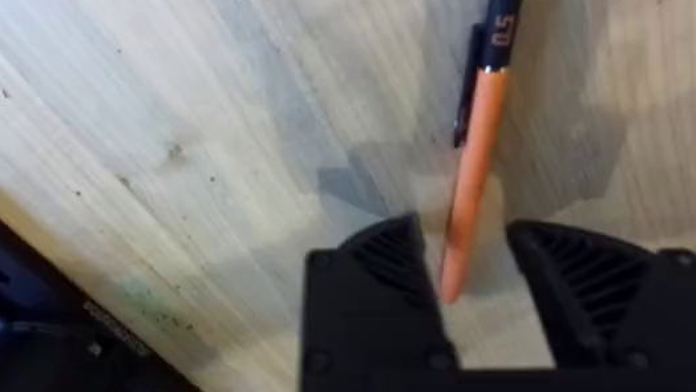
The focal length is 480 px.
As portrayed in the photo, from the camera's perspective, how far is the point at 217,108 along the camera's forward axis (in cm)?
17.8

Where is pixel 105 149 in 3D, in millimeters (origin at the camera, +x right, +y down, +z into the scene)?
(-93, -18, 188)

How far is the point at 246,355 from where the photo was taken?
0.256 m

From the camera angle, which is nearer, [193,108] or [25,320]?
[193,108]

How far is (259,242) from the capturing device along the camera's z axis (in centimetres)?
21.3

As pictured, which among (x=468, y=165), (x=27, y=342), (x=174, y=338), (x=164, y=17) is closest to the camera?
(x=164, y=17)

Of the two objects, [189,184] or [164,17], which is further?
[189,184]

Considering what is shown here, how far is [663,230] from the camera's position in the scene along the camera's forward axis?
0.206m

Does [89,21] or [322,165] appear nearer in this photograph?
[89,21]

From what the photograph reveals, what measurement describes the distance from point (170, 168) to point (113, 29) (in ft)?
0.176

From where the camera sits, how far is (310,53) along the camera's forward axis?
166 mm

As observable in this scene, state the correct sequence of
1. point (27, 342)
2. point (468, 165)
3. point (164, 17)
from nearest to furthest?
point (164, 17) < point (468, 165) < point (27, 342)

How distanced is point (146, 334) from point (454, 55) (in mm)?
200

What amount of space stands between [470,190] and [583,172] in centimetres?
4.6

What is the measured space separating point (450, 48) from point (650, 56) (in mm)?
69

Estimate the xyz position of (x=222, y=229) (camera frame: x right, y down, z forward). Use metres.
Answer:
(-0.054, 0.014, 0.209)

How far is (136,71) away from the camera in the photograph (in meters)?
0.170

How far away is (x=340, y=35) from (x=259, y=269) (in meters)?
0.112

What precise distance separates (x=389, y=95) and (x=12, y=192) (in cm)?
15.8

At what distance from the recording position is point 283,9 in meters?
0.158

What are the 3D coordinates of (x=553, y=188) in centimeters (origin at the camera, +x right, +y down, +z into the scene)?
(8.3, -0.3, 19.5)

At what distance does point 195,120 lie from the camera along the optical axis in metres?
0.180

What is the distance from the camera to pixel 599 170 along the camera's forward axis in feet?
0.625
